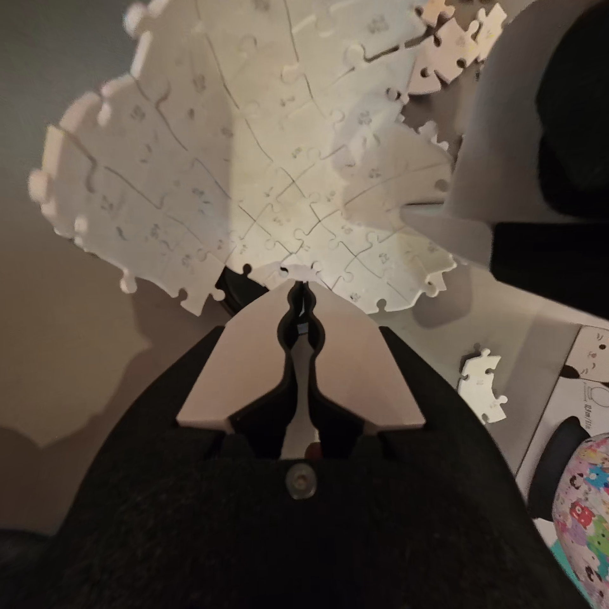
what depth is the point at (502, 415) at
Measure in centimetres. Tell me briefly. Roughly 18.8 centimeters.
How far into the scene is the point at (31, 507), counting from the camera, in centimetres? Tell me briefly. Maybe 13.8 centimeters.
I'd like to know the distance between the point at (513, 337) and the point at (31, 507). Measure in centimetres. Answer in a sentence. I'd say 32.1 centimeters.
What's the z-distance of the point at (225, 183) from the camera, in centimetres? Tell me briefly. 10.2 centimeters or so.
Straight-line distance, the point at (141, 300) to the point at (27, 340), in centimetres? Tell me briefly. Straight line: 5.6 centimeters.
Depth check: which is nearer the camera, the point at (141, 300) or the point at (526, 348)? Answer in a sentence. The closer one is the point at (141, 300).
